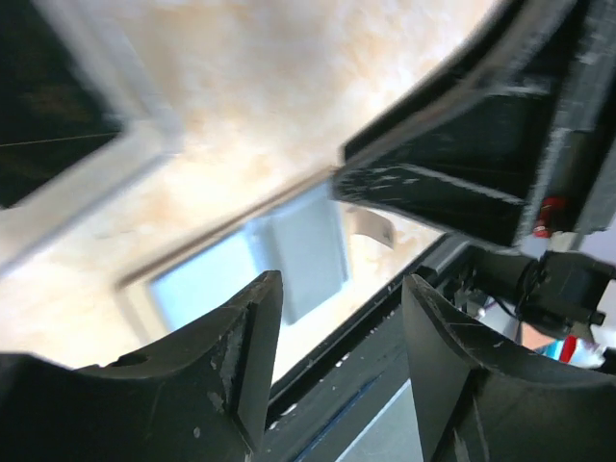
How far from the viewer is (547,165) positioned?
0.410 feet

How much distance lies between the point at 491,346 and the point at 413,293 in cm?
4.2

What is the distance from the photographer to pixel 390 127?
173 mm

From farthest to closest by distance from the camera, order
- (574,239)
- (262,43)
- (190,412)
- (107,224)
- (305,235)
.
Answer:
(305,235) > (262,43) > (107,224) > (574,239) > (190,412)

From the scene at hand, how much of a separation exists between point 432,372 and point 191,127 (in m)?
0.175

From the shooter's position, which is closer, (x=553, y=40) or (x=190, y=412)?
(x=190, y=412)

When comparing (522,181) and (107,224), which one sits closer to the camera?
(522,181)

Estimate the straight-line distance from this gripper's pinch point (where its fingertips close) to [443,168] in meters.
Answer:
0.059

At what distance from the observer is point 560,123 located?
114mm

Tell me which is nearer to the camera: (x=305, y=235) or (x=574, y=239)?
(x=574, y=239)

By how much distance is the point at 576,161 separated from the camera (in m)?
0.123

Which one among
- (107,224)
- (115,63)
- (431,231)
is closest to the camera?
(115,63)

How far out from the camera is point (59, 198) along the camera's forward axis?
192 mm

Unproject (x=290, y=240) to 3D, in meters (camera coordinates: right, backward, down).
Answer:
(-0.012, -0.284, 0.006)

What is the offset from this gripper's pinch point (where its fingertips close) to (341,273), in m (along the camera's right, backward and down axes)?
(0.016, -0.182, 0.015)

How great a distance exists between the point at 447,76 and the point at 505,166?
41mm

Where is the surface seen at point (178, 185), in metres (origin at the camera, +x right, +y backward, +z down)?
(-0.068, -0.225, -0.024)

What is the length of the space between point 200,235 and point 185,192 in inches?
1.10

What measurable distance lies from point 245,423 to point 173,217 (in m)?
0.155

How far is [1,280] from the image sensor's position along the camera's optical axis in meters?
0.188

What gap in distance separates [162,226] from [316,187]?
0.105 meters

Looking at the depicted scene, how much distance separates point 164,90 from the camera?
20.5cm

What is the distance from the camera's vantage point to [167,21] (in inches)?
7.69

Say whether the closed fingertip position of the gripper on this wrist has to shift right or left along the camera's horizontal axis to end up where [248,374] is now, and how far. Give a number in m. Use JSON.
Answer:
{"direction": "left", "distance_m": 0.025}

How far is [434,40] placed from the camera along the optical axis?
32.1 centimetres

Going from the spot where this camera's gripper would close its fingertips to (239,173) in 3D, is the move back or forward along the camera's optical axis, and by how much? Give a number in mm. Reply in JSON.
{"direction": "forward", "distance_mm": 98}

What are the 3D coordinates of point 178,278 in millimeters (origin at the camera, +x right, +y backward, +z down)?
(-72, -238, 27)
